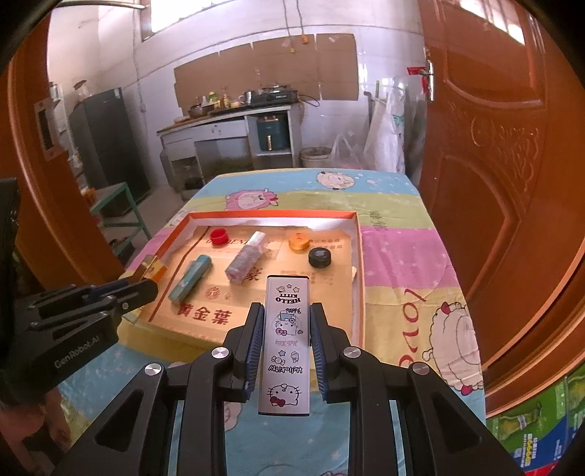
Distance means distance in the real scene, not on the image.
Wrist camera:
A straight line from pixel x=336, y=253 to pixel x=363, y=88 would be 193.6 cm long.
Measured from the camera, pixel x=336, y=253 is 30.3 cm away.
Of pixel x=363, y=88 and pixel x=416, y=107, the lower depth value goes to pixel x=416, y=107.
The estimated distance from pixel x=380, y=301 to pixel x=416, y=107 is 155.7 cm.
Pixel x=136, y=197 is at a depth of 225.5 cm.
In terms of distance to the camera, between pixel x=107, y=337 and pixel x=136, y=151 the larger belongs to pixel x=136, y=151.
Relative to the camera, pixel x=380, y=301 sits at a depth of 24.3 cm.
